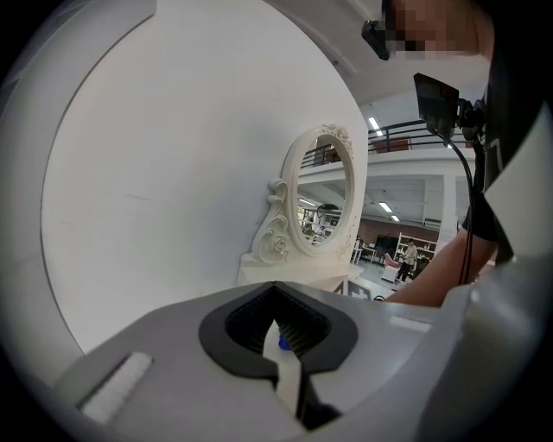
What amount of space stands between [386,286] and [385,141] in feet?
13.796

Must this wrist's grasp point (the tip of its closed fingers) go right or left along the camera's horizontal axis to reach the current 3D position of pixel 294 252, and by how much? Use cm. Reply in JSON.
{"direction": "right", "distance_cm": 7.9}

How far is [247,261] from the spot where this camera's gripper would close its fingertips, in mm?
353

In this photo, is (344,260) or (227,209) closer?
(227,209)

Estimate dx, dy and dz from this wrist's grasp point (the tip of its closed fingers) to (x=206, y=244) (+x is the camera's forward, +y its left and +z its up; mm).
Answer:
(284, 225, -31)

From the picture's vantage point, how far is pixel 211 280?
0.411 meters

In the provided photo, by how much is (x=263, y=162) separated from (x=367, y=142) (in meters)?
1.062

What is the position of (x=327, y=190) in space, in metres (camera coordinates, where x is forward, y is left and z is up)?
(3.975, -1.715, 0.921)

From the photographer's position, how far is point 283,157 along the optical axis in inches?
19.42

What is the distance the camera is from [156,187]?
11.70 inches

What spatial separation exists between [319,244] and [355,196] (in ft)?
1.342

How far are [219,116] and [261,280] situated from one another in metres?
0.548

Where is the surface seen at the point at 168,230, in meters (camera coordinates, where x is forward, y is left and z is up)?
(0.329, 0.313, -0.033)

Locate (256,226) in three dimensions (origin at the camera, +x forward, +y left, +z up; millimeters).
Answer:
(477, 64, -28)

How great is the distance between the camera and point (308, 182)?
12.626ft

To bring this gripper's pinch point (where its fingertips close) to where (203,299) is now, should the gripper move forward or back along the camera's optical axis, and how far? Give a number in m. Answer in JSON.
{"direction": "back", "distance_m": 0.036}

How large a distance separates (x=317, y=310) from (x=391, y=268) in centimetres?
553.6

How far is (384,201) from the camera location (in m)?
3.698

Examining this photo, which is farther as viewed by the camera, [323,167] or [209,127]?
[323,167]

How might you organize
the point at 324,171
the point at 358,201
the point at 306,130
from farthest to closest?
the point at 324,171 > the point at 358,201 > the point at 306,130

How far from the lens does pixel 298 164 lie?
0.477 m

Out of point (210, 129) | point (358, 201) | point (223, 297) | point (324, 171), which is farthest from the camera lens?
point (324, 171)

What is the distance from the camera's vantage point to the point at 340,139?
1.947ft

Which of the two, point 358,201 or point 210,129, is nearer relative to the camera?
point 210,129

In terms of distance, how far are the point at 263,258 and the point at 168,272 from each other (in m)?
0.330

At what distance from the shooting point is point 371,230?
5134 millimetres

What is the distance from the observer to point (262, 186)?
0.467 m
